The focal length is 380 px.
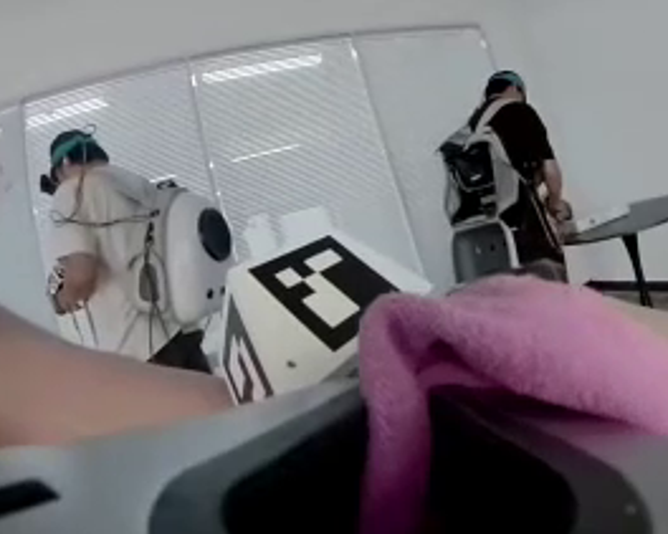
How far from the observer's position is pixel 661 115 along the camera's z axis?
151.0 centimetres

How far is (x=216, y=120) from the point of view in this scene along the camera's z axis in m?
2.167

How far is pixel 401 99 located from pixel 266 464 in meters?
2.559

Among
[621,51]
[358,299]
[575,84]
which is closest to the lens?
[358,299]

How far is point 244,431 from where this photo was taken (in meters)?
0.080

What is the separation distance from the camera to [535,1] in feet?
6.631

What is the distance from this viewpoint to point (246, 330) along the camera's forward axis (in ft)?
0.470

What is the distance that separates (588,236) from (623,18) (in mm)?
1375

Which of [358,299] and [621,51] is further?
[621,51]

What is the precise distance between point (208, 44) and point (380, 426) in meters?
2.564

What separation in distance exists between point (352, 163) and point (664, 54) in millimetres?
1948

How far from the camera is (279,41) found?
216.1 cm

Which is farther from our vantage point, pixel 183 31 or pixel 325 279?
pixel 183 31

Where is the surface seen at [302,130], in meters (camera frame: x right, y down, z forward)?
(-0.211, -0.825, 2.252)

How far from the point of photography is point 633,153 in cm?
176.9

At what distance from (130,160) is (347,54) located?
1.500 metres

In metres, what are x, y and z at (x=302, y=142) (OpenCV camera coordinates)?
(-0.207, -0.744, 2.258)

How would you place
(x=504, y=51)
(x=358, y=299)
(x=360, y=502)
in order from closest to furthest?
(x=360, y=502) → (x=358, y=299) → (x=504, y=51)

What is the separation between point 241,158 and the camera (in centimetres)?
221.1

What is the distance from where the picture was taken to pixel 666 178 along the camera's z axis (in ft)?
5.321

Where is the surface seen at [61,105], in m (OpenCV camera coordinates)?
(-1.690, -0.890, 2.009)

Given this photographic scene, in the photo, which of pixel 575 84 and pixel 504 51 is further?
pixel 504 51

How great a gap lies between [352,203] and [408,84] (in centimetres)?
90.6
